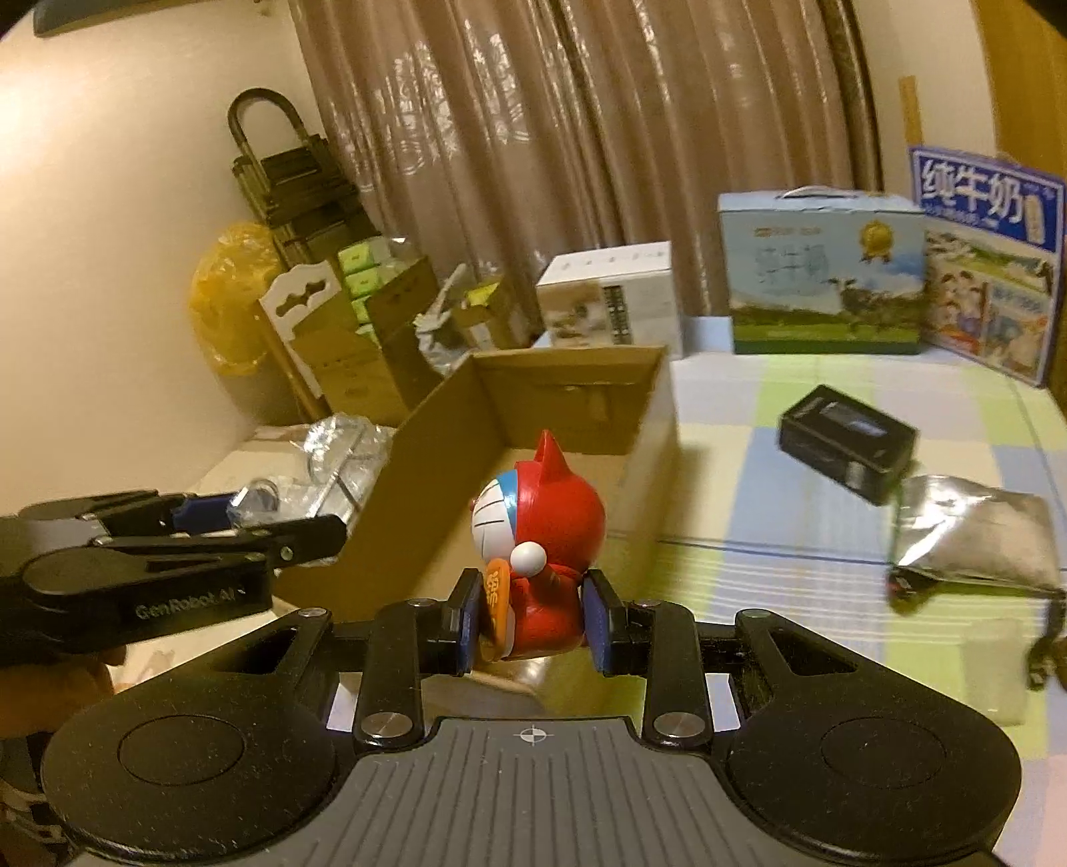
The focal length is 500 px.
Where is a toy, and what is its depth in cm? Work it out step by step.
Pixel: (539, 516)
Edge pixels: (532, 459), (550, 654)
Size in pixels = √((550 - 532)² + (654 - 459)²) = 196 px
Actual size ≈ 5.5 cm
Depth = focal length × actual size / size in pixels = 500 × 5.5 / 196 = 14.0 cm
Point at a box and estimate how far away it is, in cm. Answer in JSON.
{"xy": [824, 269], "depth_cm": 50.9}
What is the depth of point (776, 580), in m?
0.360
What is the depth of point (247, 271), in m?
1.277
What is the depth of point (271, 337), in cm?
130.6
